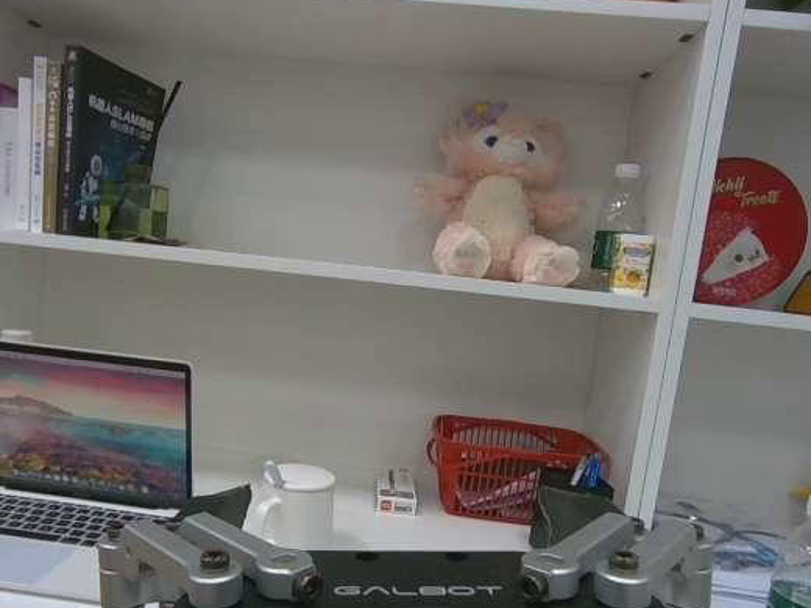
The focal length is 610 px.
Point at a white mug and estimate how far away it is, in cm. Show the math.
Pixel: (292, 513)
Edges: (261, 501), (332, 510)
Size in the image = √((332 - 261)² + (510 - 501)²) = 72 px
True size ≈ 8.3 cm
Distance = focal length × true size / size in the image = 610 × 8.3 / 72 = 70.3 cm
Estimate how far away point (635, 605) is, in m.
0.124
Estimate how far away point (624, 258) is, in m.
0.799
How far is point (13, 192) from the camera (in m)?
0.863
